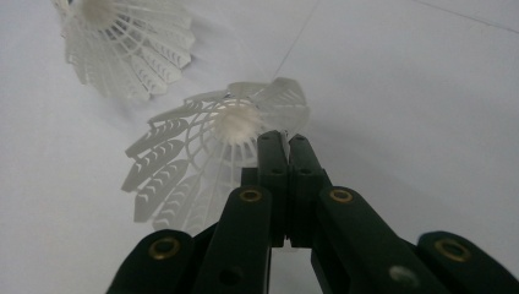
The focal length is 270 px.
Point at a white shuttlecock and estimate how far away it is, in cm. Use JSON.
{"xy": [195, 150], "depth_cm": 14.6}
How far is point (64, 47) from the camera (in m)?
0.182
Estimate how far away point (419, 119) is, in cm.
13.7
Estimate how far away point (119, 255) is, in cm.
14.2
